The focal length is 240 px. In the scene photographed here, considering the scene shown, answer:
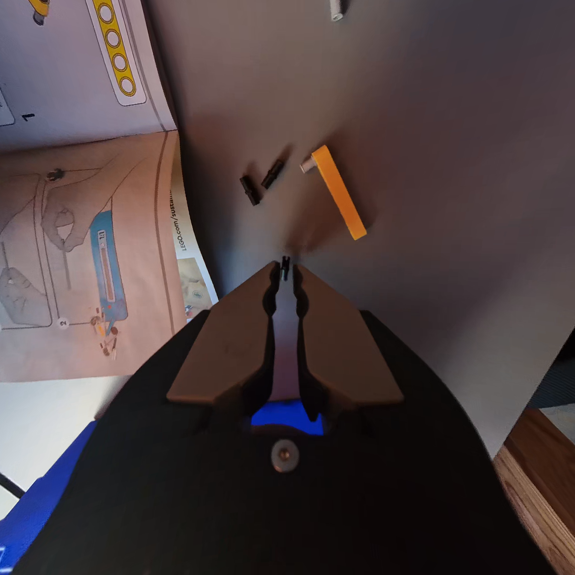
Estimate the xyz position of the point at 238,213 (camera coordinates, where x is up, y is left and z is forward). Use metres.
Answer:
(0.044, 0.030, 0.145)

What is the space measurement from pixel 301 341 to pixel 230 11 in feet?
0.463

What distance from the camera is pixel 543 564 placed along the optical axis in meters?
0.040

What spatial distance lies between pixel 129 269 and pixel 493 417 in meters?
0.342

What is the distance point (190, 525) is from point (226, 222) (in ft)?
0.442

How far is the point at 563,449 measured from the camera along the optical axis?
66.1 cm

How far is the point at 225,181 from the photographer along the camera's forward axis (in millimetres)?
136

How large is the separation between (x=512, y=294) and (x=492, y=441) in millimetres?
201

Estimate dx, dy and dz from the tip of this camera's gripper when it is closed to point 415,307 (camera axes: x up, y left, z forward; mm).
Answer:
(-30, -95, 27)

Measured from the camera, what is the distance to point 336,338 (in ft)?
0.272

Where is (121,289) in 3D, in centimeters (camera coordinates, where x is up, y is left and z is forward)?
(-0.1, 7.5, 10.9)

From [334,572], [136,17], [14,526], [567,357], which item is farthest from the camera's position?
[567,357]

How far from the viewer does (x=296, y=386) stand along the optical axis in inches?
8.68

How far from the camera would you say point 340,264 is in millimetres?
162

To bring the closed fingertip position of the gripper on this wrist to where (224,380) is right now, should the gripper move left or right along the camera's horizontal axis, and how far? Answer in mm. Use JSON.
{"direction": "left", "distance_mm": 18}

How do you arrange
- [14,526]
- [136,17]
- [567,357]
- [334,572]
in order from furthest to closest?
[567,357] → [14,526] → [136,17] → [334,572]

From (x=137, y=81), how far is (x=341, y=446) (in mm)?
160

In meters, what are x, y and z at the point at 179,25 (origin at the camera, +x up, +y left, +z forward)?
(0.114, 0.047, 0.105)

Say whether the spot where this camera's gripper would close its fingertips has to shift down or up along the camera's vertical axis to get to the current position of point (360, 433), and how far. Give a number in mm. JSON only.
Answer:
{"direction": "down", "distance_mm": 50}

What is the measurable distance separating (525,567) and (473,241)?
159 millimetres

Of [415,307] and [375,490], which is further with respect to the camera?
[415,307]

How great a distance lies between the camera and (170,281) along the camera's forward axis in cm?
10.9

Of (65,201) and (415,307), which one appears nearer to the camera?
(65,201)

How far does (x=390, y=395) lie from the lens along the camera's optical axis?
0.215 feet

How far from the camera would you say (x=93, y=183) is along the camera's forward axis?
0.356 ft

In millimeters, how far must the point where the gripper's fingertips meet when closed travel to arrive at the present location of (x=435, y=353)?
151

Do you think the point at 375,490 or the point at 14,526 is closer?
the point at 375,490
